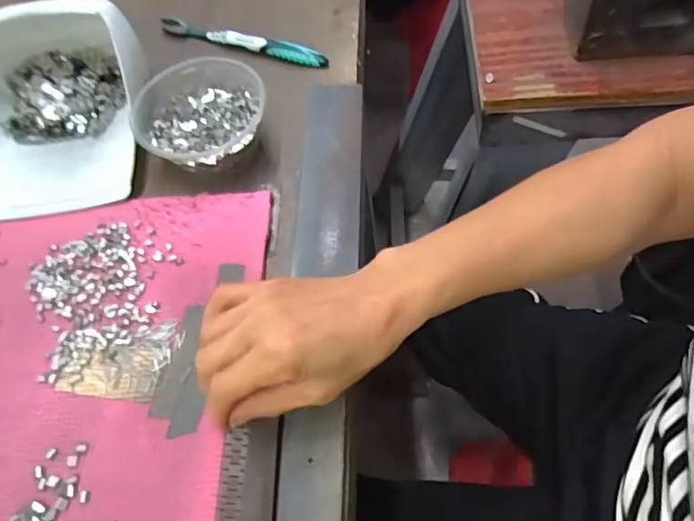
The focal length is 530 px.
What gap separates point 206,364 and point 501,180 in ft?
1.36

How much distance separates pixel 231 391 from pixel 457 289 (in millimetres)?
141

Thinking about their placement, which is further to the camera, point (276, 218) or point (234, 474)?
point (276, 218)

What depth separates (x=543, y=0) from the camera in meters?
0.57

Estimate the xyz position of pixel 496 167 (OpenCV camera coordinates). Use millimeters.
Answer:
(166, -103, 587)

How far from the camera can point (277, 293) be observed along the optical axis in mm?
303

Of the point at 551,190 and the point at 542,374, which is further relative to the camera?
the point at 542,374

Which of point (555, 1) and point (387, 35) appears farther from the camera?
point (387, 35)

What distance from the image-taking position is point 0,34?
48.3 centimetres

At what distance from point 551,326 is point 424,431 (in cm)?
48.4

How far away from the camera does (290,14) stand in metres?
0.56

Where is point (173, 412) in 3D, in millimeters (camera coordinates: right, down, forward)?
(-112, 98, 347)

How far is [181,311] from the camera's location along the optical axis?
14.95 inches

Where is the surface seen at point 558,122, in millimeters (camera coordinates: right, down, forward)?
(213, -139, 533)

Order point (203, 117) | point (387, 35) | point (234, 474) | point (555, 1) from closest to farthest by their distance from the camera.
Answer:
point (234, 474) → point (203, 117) → point (555, 1) → point (387, 35)

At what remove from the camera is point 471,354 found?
0.62 m

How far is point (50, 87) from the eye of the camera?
1.569ft

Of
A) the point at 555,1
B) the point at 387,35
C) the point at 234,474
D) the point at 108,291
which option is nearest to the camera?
the point at 234,474

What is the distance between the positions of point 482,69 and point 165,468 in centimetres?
45.2

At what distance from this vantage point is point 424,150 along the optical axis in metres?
1.07

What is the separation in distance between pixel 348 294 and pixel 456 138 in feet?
2.65

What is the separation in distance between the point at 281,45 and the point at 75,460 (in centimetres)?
38.5

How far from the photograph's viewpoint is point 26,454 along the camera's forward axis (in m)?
0.34
